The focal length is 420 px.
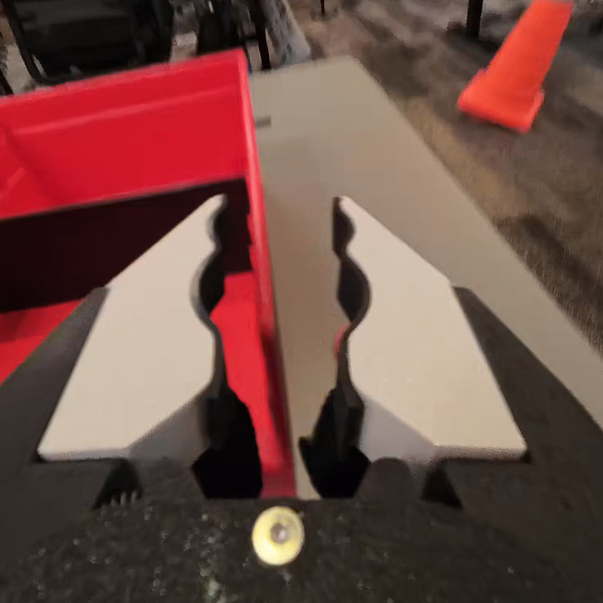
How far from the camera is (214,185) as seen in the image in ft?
0.74

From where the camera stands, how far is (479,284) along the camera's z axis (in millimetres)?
257

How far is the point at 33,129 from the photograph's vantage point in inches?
12.50

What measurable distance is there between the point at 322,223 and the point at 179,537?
0.28m

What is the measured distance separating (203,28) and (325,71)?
1.69 meters

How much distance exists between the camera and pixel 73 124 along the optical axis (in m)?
0.32

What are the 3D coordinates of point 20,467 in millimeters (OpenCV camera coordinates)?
(-40, 23, 63)

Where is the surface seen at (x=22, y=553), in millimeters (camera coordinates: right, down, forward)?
(-34, 30, 55)

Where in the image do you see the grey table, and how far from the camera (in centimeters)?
(327, 153), 38.7 centimeters

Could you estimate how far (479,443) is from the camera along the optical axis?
6.8cm

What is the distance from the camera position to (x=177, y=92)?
0.31 m

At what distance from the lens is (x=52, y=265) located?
0.846 feet

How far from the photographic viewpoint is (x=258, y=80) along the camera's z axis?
1.804 ft

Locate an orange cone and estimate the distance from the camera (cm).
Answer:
(530, 32), 144.2 cm

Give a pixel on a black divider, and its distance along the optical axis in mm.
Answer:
(65,246), 247 mm
